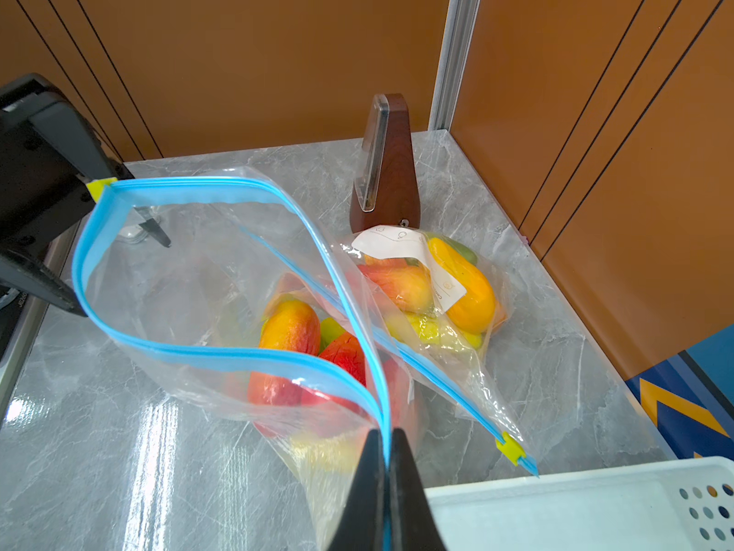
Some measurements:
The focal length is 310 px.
the spot at column 636, row 328 vs the spot at column 681, row 530 nearer camera:
the spot at column 681, row 530
the spot at column 100, row 172 to the spot at column 636, row 328 dist:
551 mm
farther of the spot at column 100, row 172 and the spot at column 590, row 337:
the spot at column 590, row 337
the spot at column 686, row 400 z distance from camera:
338 mm
measured depth of the spot at column 579, row 352:
409 mm
depth reading for the spot at column 109, row 394:
376 mm
